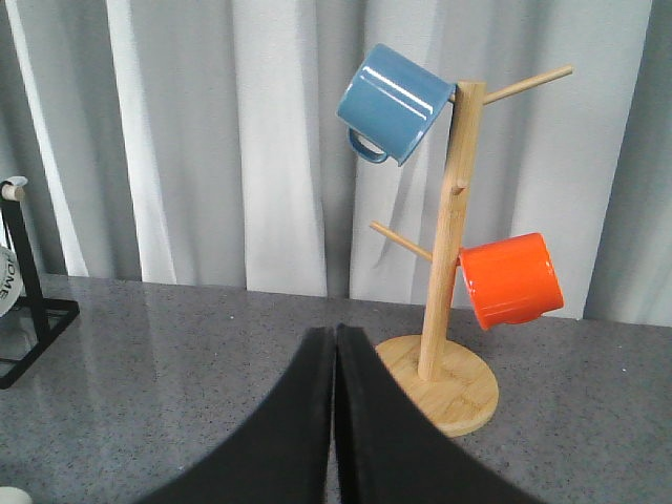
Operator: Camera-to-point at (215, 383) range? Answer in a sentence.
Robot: It's roughly 50.1 cm from the lens.
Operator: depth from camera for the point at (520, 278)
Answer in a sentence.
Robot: The point at (520, 278) sits about 41.5 cm away.
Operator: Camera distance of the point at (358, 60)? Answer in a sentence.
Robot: I'd say 54.2 cm.
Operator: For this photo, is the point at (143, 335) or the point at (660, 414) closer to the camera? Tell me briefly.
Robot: The point at (660, 414).
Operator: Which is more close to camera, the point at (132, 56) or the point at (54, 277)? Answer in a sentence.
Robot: I'd say the point at (132, 56).
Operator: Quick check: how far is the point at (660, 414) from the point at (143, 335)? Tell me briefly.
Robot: approx 51.9 cm
